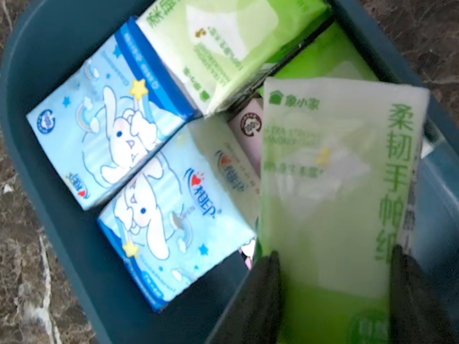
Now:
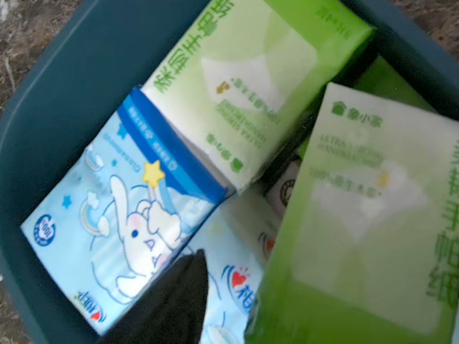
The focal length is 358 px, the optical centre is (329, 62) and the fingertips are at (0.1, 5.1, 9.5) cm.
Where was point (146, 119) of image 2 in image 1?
[138, 45]
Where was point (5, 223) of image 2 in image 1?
[14, 118]
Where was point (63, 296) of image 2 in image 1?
[57, 175]
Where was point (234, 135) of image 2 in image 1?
[205, 72]
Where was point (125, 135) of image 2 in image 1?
[119, 55]
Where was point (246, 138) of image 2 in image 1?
[214, 76]
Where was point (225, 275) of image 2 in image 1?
[186, 176]
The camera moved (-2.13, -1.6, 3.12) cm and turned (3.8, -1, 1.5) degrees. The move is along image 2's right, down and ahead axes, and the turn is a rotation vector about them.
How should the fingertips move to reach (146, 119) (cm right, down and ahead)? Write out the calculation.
Match in image 1: (138, 45)
Lens distortion: small, but non-square pixels can throw off triangulation
Depth: about 13.2 cm
Right of the camera: about -6.7 cm
Down from the camera: about 1.9 cm
Offset = (right, down, depth) - fingertips = (-6.7, 1.9, 13.2) - (0.1, 5.1, 9.5) = (-6.8, -3.2, 3.7) cm
Between the fingers? no
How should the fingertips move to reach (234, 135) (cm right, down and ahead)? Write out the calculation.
Match in image 1: (205, 72)
Lens distortion: small, but non-square pixels can throw off triangulation
Depth: about 12.1 cm
Right of the camera: about -3.2 cm
Down from the camera: about 2.3 cm
Offset = (right, down, depth) - fingertips = (-3.2, 2.3, 12.1) - (0.1, 5.1, 9.5) = (-3.3, -2.8, 2.6) cm
Between the fingers? no
